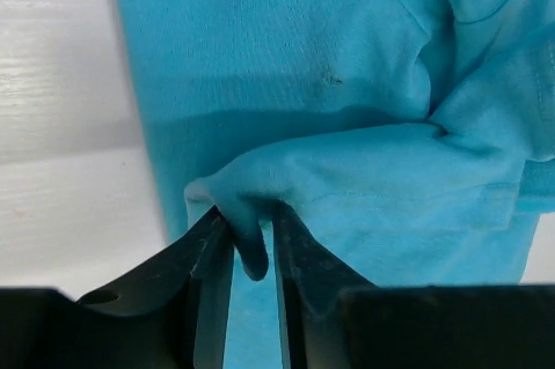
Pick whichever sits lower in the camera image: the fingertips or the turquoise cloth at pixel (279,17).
the fingertips
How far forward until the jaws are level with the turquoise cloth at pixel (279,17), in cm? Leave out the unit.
5
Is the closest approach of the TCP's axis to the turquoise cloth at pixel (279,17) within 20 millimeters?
no
